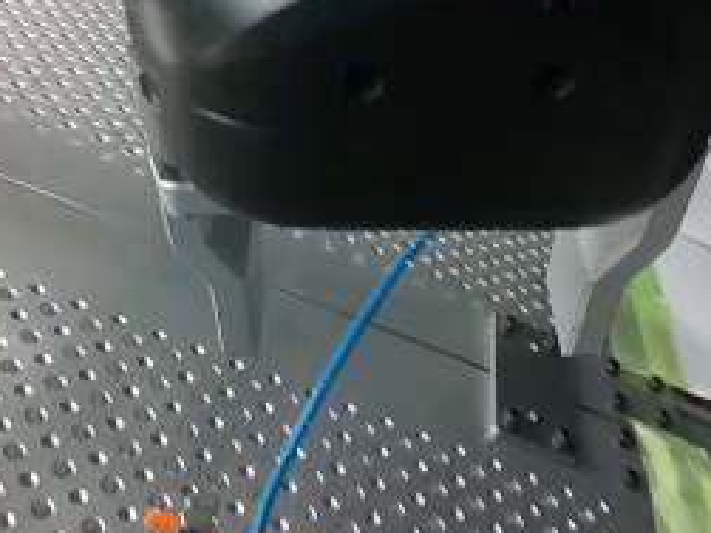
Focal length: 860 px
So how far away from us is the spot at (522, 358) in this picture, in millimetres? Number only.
502

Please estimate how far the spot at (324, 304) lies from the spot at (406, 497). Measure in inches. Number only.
5.0

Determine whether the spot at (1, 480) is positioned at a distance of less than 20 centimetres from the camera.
no

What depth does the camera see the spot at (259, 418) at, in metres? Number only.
0.398

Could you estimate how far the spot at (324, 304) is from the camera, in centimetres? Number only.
47.9

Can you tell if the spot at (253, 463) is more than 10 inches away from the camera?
yes

